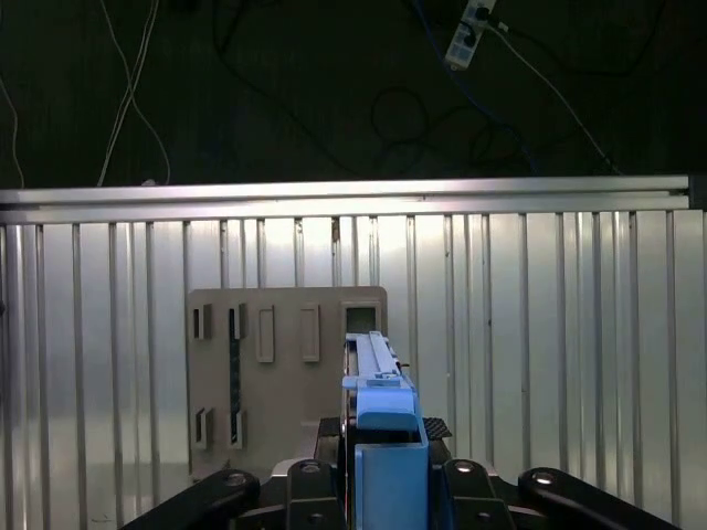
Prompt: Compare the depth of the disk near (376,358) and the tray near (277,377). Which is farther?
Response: the tray

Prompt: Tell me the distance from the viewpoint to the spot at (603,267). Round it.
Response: 47 cm

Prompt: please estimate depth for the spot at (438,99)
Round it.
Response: 130 cm

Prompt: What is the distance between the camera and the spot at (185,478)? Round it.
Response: 47 cm

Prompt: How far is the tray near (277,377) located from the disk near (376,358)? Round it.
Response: 28 cm

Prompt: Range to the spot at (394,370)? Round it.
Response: 17 cm

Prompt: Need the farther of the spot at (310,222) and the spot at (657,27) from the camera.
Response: the spot at (657,27)

